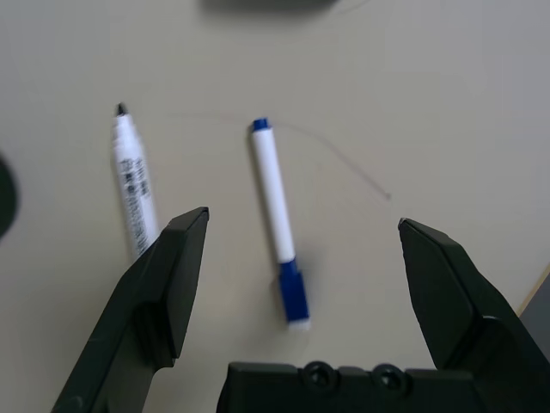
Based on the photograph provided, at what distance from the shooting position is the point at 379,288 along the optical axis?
19.3 centimetres

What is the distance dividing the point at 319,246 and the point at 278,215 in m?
0.03

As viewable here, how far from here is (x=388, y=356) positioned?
0.20 m

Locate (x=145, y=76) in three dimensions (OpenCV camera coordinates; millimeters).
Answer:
(-65, -67, 170)

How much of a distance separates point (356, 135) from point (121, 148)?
0.12m

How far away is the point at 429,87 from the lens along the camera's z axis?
17.5 cm

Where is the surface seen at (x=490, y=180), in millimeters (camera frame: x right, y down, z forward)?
(117, -15, 183)

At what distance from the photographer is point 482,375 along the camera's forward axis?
0.261ft

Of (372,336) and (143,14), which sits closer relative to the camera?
(143,14)

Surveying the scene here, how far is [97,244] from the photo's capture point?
0.18 metres

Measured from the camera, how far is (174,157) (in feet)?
0.58

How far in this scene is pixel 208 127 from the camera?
0.18 meters

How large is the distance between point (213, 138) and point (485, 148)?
0.14m

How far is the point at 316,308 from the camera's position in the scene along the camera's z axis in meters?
0.19

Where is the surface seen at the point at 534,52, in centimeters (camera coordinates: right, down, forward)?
(13.3, -8.0, 17.3)

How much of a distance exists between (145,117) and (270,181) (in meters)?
0.07

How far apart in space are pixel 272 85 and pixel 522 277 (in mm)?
176

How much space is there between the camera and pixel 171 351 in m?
0.09

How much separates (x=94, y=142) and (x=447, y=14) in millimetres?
191
